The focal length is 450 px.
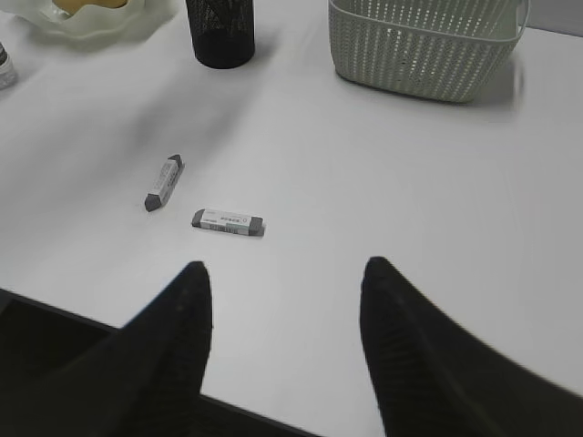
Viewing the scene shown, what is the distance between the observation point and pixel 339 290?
13.97 inches

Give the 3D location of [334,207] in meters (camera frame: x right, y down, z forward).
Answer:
(0.038, 0.005, 0.405)

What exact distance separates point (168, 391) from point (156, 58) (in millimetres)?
517

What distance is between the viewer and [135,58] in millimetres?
534

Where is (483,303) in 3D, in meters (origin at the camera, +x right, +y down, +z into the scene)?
(0.147, 0.079, 0.350)

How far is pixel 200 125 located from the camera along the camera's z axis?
46.8 cm

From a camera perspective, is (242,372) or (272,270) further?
(272,270)

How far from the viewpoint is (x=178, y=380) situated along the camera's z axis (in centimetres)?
8.8

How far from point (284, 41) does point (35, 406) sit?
1.801 ft

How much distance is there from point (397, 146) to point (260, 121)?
0.472 feet

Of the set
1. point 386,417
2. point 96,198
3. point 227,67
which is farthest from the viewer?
point 227,67

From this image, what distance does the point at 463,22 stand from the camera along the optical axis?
543 millimetres

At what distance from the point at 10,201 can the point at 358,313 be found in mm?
323

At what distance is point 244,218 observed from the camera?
0.387 m

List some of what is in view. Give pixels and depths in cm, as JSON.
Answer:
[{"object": "pen holder", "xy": [219, 31], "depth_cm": 49.9}]

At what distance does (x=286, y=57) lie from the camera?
0.538 m

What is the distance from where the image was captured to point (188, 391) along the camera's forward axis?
9.7cm
